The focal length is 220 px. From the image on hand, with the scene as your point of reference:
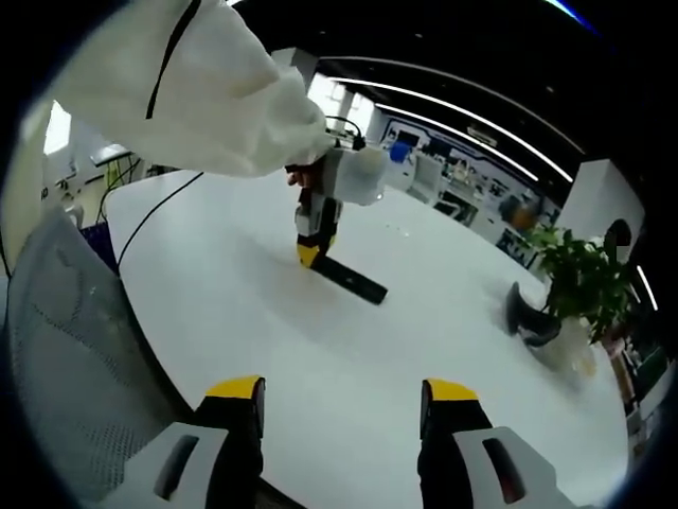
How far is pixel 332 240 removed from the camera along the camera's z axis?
36.8cm

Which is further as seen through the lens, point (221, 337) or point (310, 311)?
point (310, 311)

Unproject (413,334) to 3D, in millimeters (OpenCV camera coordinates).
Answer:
(107, 90, 305)

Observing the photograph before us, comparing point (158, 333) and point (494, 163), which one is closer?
point (158, 333)

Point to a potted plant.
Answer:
(578,280)

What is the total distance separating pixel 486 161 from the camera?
3.73 meters

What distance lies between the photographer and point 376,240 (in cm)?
51.4

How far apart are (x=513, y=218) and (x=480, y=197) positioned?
1.768 feet

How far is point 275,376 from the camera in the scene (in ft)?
0.66

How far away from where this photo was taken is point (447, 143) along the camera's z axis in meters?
4.01

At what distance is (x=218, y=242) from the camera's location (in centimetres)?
34.4

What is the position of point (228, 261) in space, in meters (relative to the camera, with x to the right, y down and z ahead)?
(-0.173, -0.018, 0.314)

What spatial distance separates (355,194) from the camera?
0.25 m

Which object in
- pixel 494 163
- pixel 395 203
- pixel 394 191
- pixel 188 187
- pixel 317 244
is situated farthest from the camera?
pixel 494 163

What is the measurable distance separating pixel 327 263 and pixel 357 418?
247mm

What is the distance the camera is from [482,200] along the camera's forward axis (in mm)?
2372

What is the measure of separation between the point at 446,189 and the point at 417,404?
8.454 feet

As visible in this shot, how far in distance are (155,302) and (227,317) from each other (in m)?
0.10
